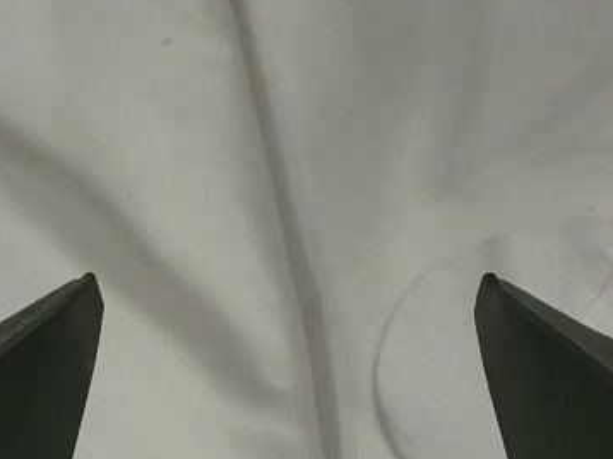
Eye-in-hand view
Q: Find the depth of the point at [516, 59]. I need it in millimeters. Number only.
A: 234
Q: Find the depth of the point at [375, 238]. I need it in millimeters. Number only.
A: 256
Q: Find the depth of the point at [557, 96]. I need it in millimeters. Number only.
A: 237
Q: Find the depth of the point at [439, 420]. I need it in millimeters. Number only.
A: 277
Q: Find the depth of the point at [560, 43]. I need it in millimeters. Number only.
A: 232
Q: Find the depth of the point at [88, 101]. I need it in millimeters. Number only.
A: 246
